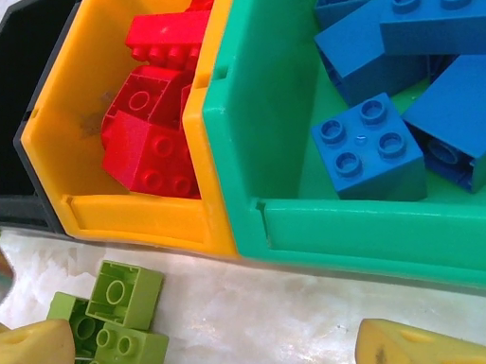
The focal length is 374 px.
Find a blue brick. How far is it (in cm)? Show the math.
Pixel: (369, 146)
Edge pixels: (331, 178), (414, 140)
Size in pixels = sqrt((414 - 331)**2 + (178 - 140)**2) = 91 px
True size ~ 3.1 cm
Distance = focal length * true size / size in pixels = 374 * 3.1 / 91 = 12.7 cm
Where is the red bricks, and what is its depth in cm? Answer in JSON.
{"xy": [158, 110], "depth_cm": 20.6}
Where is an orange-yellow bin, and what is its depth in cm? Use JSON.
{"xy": [71, 128], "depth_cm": 21.8}
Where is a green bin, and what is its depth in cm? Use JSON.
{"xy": [269, 110], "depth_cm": 15.7}
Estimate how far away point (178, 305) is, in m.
0.205
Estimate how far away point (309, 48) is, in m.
0.198
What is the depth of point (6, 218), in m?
0.274
